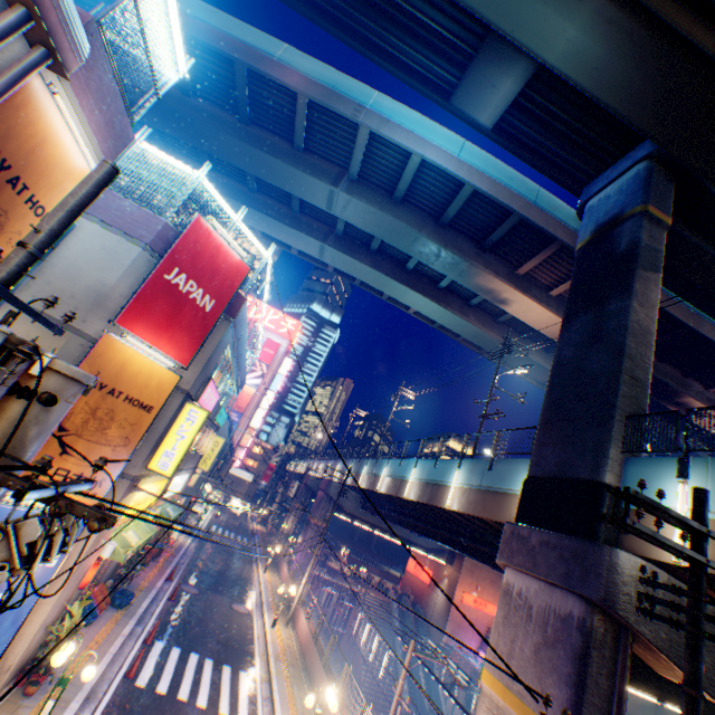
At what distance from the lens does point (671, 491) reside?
8.82 metres

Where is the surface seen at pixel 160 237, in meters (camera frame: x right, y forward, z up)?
(-5.97, 10.83, 3.64)

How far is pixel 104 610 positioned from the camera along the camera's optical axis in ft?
47.2

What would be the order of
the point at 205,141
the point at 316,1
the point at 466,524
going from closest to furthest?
1. the point at 316,1
2. the point at 466,524
3. the point at 205,141

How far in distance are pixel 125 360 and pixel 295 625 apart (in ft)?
65.9

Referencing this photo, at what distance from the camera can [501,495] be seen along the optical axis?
47.0 ft

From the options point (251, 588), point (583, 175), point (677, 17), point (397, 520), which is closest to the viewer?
point (677, 17)

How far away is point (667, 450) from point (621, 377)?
8.88ft

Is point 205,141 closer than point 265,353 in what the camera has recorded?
Yes

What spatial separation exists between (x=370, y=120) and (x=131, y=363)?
1659 centimetres

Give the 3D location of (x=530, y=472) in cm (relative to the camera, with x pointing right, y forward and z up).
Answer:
(605, 1253, -401)

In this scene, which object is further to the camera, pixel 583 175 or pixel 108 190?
pixel 583 175

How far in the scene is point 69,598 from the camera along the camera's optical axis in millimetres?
11047

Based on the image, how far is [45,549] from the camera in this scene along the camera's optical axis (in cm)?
306

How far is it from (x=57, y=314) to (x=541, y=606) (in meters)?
15.1

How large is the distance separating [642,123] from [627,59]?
97.4 inches

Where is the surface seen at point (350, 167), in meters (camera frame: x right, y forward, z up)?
(-0.42, 20.81, 11.09)

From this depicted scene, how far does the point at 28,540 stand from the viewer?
298 centimetres

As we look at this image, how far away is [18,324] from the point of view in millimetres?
9086

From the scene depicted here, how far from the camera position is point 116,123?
24.2 ft

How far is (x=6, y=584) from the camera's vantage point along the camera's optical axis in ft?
28.8

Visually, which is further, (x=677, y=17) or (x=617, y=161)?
(x=617, y=161)

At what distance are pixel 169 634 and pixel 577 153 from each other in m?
28.7
